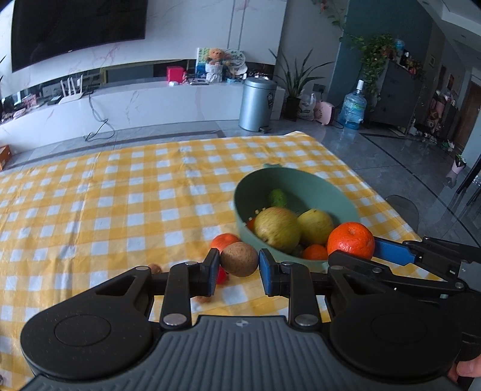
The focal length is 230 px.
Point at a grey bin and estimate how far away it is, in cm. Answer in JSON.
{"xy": [259, 91], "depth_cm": 147.0}
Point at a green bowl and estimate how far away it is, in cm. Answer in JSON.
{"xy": [308, 192], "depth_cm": 39.4}
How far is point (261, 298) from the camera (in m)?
0.279
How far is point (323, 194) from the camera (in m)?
0.379
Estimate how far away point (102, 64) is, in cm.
126.5
